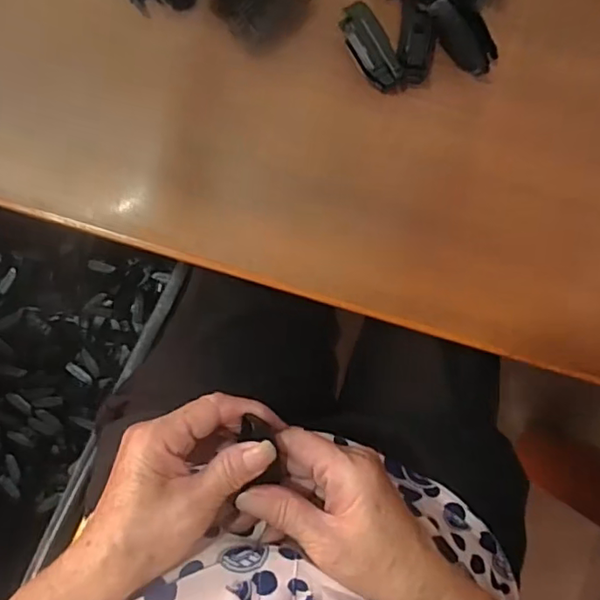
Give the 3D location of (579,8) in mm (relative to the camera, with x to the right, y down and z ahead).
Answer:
(162, -170, 339)

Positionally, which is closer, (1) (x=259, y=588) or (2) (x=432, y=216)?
(1) (x=259, y=588)

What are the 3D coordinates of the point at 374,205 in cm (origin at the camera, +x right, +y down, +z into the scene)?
(4.4, -5.6, 33.5)

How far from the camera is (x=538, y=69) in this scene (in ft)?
1.109

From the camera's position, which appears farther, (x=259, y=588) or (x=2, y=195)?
(x=2, y=195)

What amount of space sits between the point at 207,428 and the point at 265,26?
0.761 feet

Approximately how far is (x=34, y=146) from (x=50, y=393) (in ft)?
2.098

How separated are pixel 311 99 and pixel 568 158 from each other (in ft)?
0.513

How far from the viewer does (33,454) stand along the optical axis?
0.882m

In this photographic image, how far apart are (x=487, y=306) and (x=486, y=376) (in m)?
0.161

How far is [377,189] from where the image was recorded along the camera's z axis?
0.334 meters

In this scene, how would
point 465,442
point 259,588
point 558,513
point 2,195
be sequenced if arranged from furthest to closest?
point 558,513, point 465,442, point 2,195, point 259,588

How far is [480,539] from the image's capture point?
1.343 ft

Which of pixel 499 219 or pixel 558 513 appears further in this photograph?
pixel 558 513

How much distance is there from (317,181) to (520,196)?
0.390 ft

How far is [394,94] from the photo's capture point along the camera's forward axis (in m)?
0.329

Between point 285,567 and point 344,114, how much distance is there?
0.257m

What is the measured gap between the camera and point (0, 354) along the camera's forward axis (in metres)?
0.817

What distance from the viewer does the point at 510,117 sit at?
1.101 feet

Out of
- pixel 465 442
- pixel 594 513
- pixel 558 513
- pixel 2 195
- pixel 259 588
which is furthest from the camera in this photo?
pixel 558 513

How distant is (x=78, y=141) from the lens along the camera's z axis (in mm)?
325

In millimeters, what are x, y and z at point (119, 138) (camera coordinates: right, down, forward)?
(-109, -97, 325)

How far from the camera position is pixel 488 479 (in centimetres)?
47.0
